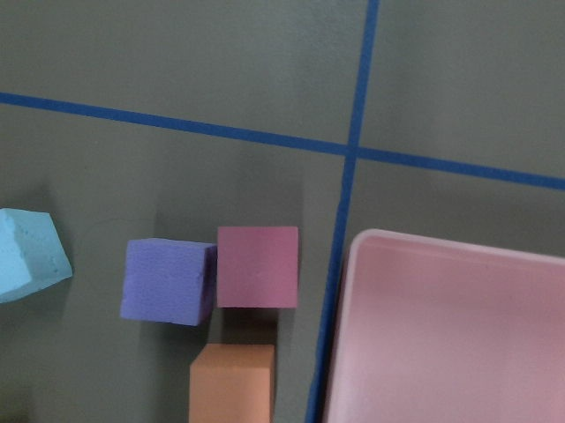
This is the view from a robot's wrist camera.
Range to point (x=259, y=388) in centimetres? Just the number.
29.9
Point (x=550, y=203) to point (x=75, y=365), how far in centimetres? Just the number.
44.4
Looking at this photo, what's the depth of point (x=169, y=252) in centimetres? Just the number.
30.8
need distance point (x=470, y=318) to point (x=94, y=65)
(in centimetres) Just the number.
40.6
